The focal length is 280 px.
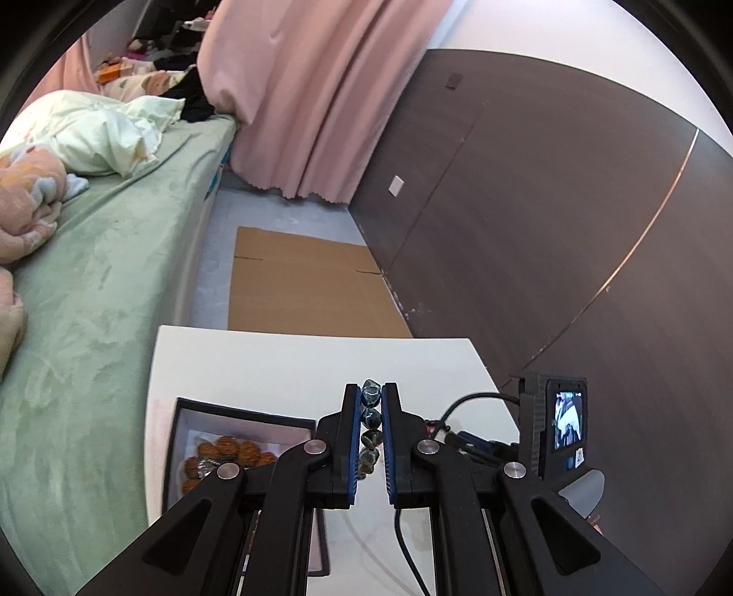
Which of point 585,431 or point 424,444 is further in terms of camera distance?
point 585,431

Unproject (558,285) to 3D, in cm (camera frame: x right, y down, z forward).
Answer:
(46.8, -8.3, 58.2)

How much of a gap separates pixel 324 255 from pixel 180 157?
2.543 feet

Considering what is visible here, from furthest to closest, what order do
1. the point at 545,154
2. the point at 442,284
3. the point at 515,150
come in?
the point at 442,284 → the point at 515,150 → the point at 545,154

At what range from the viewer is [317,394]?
0.266 meters

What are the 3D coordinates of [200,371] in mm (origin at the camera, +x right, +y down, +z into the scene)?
(-155, 48, 224)

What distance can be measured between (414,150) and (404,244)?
0.455m

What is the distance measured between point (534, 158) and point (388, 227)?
2.481 ft

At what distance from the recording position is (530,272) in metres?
0.654

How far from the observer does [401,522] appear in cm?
20.2

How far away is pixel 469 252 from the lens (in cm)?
84.4

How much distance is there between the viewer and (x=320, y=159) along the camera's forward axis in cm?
128.8

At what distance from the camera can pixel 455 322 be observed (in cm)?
88.8

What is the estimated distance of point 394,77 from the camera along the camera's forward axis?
1021 millimetres

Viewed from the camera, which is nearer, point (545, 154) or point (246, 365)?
point (246, 365)

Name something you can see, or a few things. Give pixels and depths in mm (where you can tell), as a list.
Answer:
- brown bead bracelet [228, 451]
- black jewelry box [238, 420]: 171 mm
- white table [274, 361]: 269 mm
- grey-blue stone bead bracelet [370, 421]
- dark wall [549, 229]: 597 mm
- green bed [92, 274]

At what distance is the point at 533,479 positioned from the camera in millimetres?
57

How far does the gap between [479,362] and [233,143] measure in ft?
4.640
